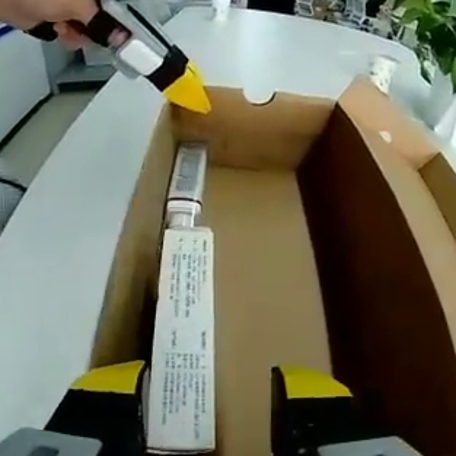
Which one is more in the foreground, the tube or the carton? carton
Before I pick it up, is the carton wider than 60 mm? no
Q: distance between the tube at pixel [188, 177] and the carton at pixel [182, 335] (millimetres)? 154
